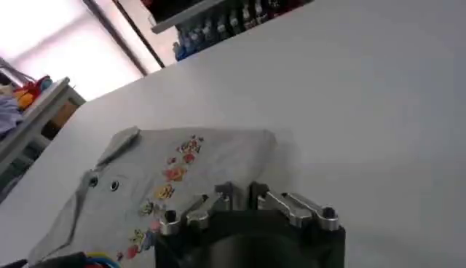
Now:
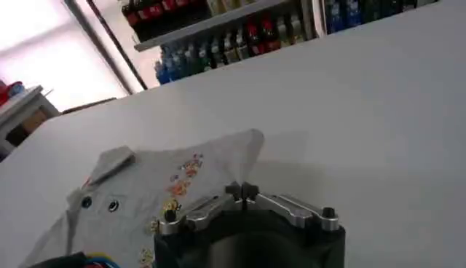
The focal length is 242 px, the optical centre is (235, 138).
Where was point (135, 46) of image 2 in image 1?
[152, 29]
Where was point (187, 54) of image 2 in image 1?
[205, 31]
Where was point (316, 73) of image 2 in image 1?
[372, 15]
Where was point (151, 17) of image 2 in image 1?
out of view
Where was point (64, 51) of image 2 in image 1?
[82, 44]
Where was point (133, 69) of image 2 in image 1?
[152, 51]
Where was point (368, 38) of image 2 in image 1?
out of view
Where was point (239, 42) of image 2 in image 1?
[258, 12]
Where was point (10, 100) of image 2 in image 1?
[41, 94]
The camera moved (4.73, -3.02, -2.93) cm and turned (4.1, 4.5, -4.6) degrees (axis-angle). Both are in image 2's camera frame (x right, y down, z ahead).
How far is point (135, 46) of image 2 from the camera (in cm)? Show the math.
Same point in image 1: (152, 29)
Lens distortion: small
Corrected for the turn = (152, 29) rotated by (-4.1, -4.5, 4.6) degrees = (141, 39)
Parallax in y = 39 - 46 = -7 px, too small to triangulate
Estimated depth: about 130.5 cm
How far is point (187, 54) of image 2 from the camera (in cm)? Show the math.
Same point in image 1: (205, 31)
Lens distortion: small
Corrected for the turn = (205, 31) rotated by (-4.1, -4.5, 4.6) degrees = (195, 47)
Parallax in x = 195 - 187 = 8 px, too small to triangulate
Estimated depth: about 133.8 cm
